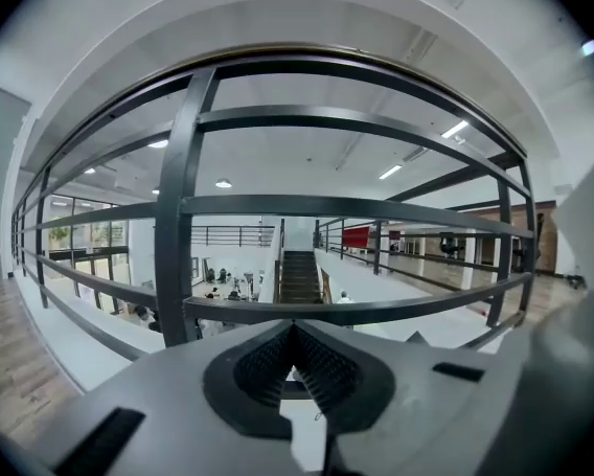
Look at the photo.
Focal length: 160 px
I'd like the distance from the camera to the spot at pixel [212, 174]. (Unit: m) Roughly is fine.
Approximately 6.21 metres
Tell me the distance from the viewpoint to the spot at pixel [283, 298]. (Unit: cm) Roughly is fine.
Approximately 461 centimetres
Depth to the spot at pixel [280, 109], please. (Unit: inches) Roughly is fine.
Approximately 9 inches
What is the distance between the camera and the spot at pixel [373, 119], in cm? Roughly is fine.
Approximately 25 centimetres
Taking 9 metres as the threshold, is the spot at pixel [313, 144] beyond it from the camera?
No
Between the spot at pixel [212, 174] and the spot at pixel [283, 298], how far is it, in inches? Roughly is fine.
Approximately 235 inches
